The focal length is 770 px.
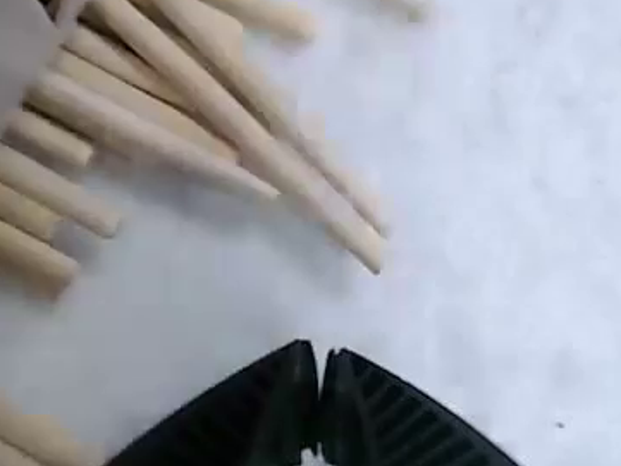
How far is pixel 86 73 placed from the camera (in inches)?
5.79

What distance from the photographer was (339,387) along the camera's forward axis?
0.117 m

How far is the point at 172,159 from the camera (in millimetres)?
145

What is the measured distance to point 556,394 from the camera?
14.8 cm

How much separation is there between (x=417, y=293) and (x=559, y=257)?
30mm

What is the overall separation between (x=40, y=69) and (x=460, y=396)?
0.095 m

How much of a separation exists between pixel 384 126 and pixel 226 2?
39 mm

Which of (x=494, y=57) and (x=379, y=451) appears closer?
(x=379, y=451)

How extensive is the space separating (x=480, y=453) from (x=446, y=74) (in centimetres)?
8.4

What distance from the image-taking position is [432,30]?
0.157 meters

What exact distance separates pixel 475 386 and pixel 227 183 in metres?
0.061

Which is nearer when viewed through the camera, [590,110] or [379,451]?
[379,451]

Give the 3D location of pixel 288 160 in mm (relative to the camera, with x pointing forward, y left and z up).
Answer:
(145, 4, 13)

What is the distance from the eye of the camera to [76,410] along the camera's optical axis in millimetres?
139

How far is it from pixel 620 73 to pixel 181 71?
8.9 cm

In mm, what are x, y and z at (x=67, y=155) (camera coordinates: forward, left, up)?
(143, 43, 14)

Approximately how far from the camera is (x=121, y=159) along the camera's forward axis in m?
0.148

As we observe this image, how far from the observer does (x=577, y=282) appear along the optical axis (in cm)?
15.2

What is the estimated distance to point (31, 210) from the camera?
0.139m

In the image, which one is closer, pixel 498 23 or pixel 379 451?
pixel 379 451

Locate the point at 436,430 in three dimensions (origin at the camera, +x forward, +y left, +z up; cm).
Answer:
(10.4, -1.7, -2.7)
